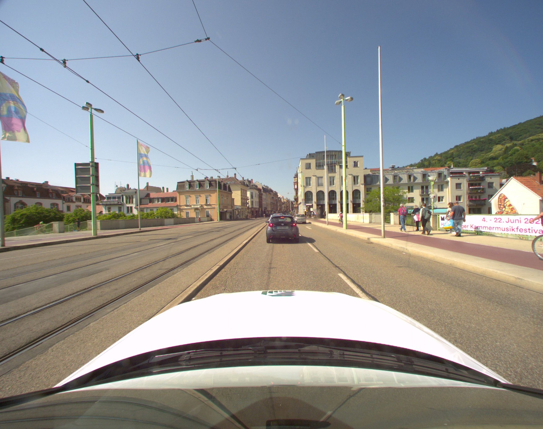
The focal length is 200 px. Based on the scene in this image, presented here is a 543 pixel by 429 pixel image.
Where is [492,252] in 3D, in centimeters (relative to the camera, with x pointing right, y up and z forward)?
(665, -117, 622)

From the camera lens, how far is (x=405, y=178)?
48.1m

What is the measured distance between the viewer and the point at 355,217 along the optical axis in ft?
85.9

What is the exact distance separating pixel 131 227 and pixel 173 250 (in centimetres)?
2332

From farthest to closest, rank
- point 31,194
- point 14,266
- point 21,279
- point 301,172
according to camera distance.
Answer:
point 31,194
point 301,172
point 14,266
point 21,279

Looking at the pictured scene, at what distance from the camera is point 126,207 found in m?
55.6

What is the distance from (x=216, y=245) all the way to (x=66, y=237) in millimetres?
15443

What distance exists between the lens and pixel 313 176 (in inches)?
1935

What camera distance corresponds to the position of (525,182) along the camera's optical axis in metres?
34.3

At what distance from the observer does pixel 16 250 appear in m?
11.3

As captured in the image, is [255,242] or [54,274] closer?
[54,274]

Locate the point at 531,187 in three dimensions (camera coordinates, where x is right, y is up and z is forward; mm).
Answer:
(42176, 4174, 33415)

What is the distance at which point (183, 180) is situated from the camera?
5645 cm

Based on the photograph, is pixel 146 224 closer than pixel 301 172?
Yes

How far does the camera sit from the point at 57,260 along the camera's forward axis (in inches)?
283

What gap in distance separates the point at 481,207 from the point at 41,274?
66.1 meters

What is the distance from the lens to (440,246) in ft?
24.6

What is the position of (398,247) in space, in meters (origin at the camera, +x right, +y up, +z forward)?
(4.99, -1.36, 8.20)

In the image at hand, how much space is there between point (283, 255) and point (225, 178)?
75.2 meters

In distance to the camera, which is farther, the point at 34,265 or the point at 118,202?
the point at 118,202

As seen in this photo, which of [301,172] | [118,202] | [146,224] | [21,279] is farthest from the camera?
[118,202]

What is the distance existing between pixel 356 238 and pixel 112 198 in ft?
220

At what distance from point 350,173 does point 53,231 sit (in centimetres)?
4992
